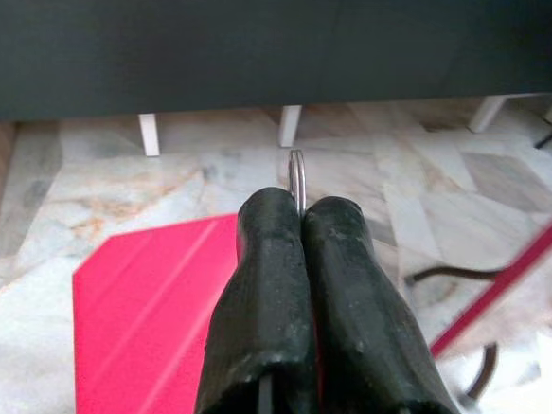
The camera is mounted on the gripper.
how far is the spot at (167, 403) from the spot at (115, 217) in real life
0.734 metres

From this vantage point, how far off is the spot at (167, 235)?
0.415 metres

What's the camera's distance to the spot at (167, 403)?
0.311 metres

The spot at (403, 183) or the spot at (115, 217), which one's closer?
the spot at (115, 217)

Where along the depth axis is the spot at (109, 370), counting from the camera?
0.322 metres

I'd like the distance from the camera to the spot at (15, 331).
0.759 metres

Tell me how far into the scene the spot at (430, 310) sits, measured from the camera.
0.923 metres

